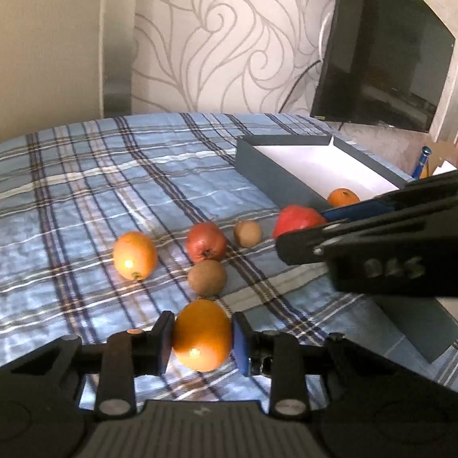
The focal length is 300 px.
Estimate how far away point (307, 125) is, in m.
0.53
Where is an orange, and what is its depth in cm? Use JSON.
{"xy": [202, 336], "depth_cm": 13.1}
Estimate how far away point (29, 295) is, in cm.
18.1
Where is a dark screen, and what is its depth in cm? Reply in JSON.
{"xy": [383, 60], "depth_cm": 62.3}
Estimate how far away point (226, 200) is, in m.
0.29
